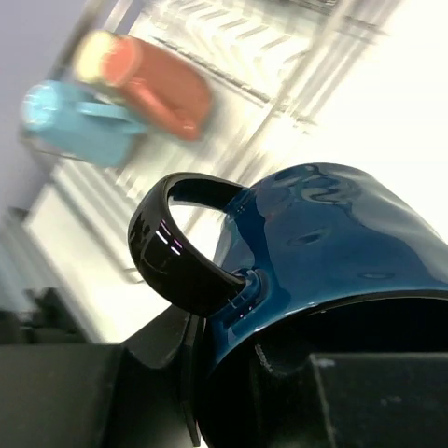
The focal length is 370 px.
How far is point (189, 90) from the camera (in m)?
0.393
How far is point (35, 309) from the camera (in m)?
0.543
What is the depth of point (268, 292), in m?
0.083
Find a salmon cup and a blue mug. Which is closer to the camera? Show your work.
Salmon cup: pixel (161, 84), depth ≈ 36.7 cm
Blue mug: pixel (77, 122), depth ≈ 41.3 cm
Comparison: 36.7 < 41.3
Answer: salmon cup
